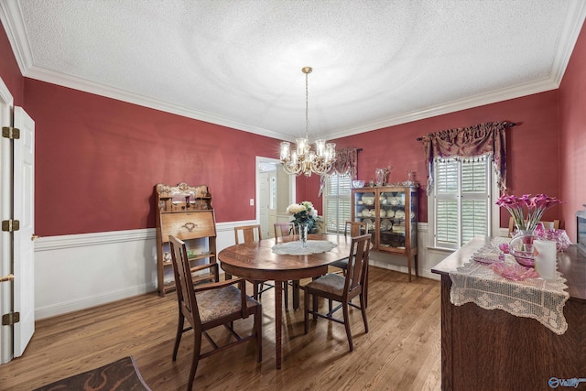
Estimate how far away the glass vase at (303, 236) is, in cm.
274.2
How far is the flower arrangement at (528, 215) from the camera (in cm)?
149.5
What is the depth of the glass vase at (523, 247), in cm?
146.6
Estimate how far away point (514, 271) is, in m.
1.343
